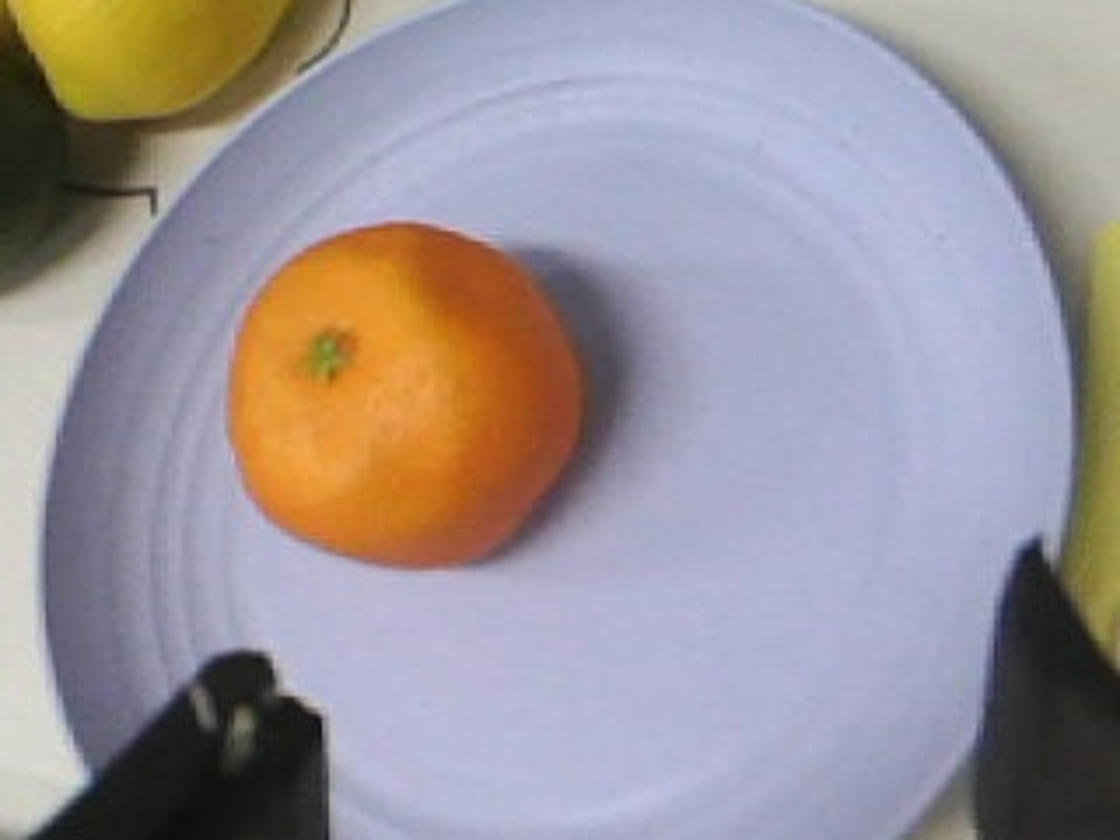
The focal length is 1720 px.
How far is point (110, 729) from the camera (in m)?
0.360
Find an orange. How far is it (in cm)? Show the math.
Location: (400, 376)
Endpoints: (231, 359), (578, 429)
Apparent size = √((578 - 231)² + (429 - 359)²) = 354 px
Physical size ≈ 7.0 cm
Depth = focal length × physical size / apparent size = 1720 × 7.0 / 354 = 34.0 cm
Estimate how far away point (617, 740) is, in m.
0.348
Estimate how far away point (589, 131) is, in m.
0.405
